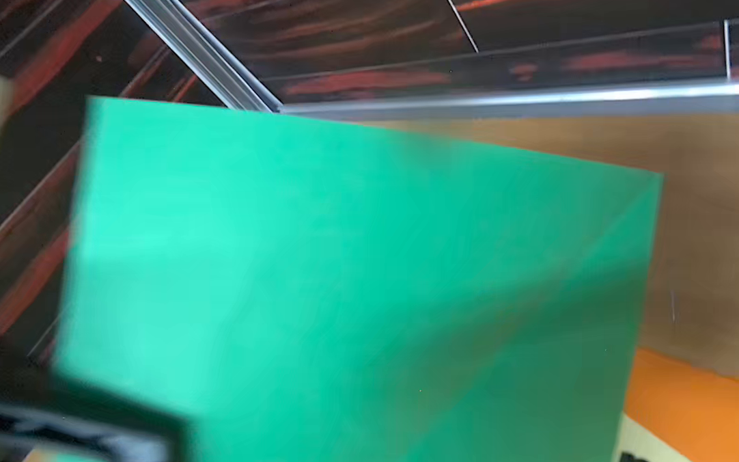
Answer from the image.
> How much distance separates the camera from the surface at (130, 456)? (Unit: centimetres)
12.1
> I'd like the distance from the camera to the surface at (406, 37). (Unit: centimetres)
50.2
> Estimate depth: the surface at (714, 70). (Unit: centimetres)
34.2
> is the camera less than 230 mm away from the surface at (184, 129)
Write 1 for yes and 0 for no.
1
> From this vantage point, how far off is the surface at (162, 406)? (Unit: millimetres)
125
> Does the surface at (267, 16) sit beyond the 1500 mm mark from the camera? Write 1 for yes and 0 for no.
0
